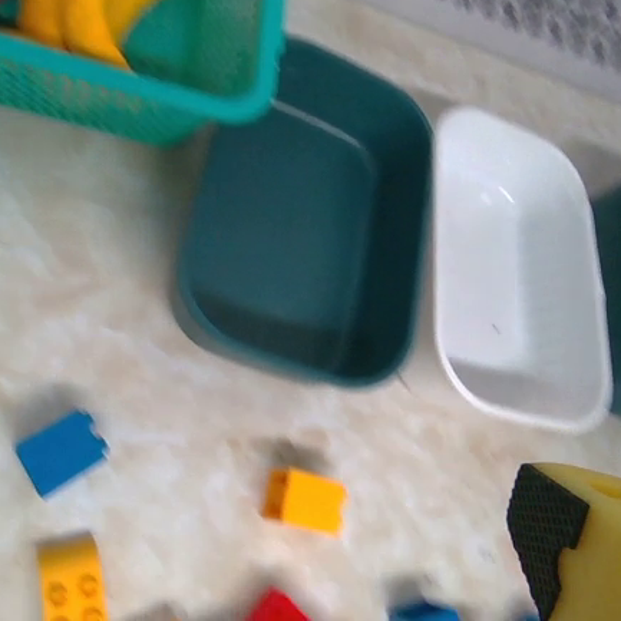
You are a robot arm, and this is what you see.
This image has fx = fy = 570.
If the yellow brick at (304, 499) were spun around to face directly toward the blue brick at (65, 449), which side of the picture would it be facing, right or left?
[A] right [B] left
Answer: B
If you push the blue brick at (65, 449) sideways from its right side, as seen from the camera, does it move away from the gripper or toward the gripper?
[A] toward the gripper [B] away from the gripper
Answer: B
